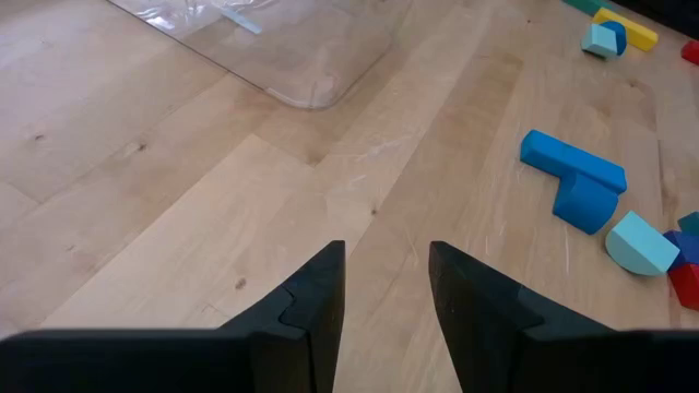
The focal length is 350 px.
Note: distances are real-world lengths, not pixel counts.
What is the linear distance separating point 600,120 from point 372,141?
0.752ft

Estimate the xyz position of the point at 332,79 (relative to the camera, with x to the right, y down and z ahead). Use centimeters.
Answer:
(-1.5, -9.2, 26.8)

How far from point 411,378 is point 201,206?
0.445 ft

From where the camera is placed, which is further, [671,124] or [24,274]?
[671,124]

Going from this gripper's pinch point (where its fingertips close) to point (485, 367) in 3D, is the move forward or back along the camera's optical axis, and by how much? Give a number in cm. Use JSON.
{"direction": "back", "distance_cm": 3.9}

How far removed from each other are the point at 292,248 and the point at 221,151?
7.6 cm

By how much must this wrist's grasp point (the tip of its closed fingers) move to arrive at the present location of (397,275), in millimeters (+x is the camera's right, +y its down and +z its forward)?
(14, 21, 81)

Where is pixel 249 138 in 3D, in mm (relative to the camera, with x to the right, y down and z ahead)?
(-64, -39, 221)

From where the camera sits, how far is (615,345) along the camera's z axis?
0.039m

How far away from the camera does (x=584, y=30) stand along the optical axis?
0.425 metres

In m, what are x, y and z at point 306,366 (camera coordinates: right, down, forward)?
(-0.008, 0.028, 0.060)

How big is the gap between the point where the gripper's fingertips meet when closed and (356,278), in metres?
0.079

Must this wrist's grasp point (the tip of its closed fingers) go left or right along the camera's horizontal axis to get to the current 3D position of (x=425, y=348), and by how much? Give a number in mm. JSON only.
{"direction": "right", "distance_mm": 26}

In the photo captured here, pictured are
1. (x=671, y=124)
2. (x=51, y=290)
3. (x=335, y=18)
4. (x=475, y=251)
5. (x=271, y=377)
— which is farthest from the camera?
(x=671, y=124)

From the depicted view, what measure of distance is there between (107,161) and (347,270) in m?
0.143

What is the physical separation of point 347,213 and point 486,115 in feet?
0.522

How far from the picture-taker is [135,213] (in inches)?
7.00

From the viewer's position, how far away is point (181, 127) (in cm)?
21.4

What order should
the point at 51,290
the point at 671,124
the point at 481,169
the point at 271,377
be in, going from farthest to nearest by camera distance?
the point at 671,124 > the point at 481,169 > the point at 51,290 > the point at 271,377

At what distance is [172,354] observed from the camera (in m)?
0.035

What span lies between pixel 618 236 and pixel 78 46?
37.2cm

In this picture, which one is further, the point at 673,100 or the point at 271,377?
the point at 673,100

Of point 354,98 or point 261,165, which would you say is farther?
point 354,98

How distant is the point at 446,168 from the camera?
0.244 meters

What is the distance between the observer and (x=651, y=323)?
209mm

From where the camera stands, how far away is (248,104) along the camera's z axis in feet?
0.776

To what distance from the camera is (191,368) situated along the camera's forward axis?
0.118 feet
